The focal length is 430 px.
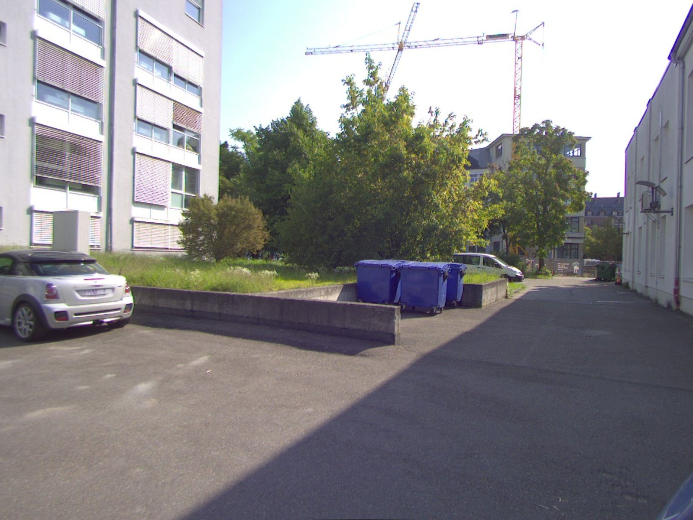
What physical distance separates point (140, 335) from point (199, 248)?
11842 millimetres

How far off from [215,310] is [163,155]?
15877 millimetres

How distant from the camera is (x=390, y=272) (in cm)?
1171

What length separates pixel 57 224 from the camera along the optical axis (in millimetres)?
11610

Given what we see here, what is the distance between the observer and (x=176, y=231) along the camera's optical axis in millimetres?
22775

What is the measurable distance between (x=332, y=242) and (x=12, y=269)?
11.2 m

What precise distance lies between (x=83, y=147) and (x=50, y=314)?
15232 mm

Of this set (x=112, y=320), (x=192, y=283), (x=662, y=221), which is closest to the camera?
(x=112, y=320)

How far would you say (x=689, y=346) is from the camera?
7.67m

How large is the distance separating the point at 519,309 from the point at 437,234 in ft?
22.2

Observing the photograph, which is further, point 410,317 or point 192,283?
point 410,317

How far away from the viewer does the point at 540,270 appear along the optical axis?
41.6m

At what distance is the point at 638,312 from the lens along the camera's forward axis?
41.3 feet

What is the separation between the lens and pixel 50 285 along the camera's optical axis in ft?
22.6

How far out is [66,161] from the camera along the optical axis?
17421mm

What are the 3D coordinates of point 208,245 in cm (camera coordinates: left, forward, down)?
(593, 1880, -58)

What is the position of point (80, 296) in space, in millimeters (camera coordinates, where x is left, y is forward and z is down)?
(4369, 7275, 575)

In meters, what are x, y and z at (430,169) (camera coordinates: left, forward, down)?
(-3.12, 15.76, -3.23)

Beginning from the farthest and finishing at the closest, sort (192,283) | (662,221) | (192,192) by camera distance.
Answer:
1. (192,192)
2. (662,221)
3. (192,283)

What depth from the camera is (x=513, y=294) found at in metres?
17.9

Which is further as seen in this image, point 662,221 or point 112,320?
point 662,221

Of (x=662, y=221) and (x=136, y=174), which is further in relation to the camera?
(x=136, y=174)

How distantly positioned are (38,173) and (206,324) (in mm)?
12823
